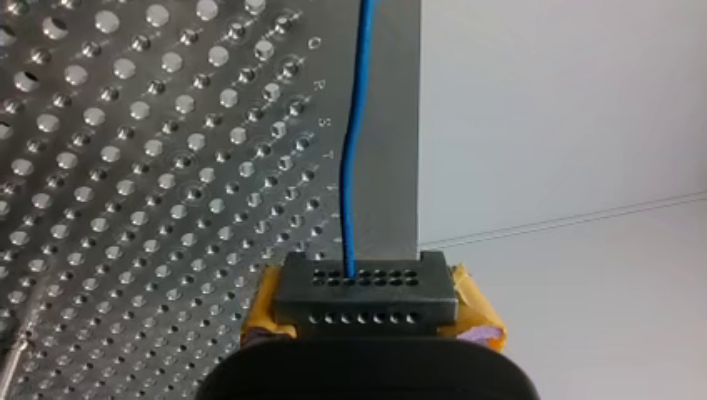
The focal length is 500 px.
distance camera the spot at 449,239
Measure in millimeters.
1240
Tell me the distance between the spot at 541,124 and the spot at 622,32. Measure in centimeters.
22.6
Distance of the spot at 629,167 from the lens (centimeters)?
121.0
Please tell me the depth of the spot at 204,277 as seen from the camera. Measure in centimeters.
29.8
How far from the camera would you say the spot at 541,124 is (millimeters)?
1085
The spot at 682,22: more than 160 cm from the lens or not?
no
